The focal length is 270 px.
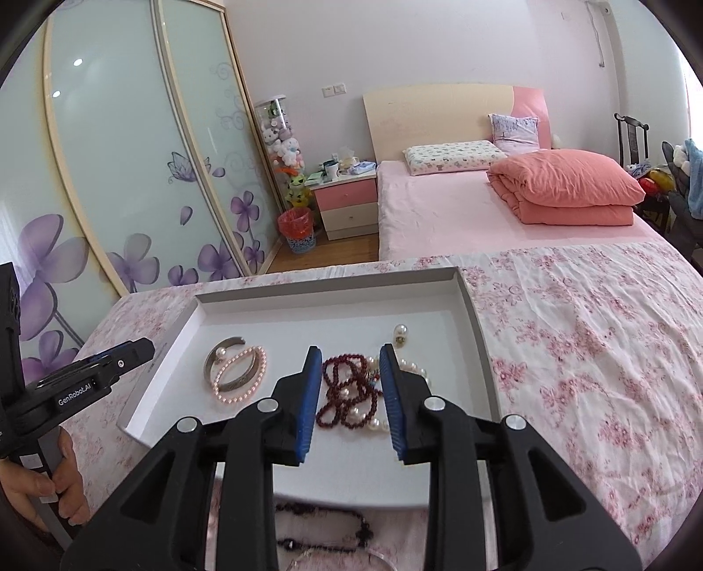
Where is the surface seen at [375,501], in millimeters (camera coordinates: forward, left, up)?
(131, -16, -137)

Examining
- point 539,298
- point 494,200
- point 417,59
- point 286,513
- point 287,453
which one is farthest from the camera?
point 417,59

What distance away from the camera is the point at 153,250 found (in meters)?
0.957

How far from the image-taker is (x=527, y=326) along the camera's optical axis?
210 mm

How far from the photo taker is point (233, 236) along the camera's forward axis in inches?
60.23

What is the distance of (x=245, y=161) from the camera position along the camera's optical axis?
171.5 cm

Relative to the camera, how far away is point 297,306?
29.6 centimetres

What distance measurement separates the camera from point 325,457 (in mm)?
163

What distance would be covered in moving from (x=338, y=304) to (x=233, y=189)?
5.304 feet

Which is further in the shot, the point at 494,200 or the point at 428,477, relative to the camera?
the point at 494,200

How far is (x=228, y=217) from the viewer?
150.2 centimetres

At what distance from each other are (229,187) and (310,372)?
1.725 metres

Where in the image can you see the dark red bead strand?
(347, 395)

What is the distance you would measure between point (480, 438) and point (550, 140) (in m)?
2.417

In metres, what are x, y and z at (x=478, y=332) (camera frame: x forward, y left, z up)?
(0.185, -0.096, -0.035)

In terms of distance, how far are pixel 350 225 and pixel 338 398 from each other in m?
1.813

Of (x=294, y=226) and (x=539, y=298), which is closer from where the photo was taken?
(x=539, y=298)

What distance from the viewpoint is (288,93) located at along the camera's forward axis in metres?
1.660
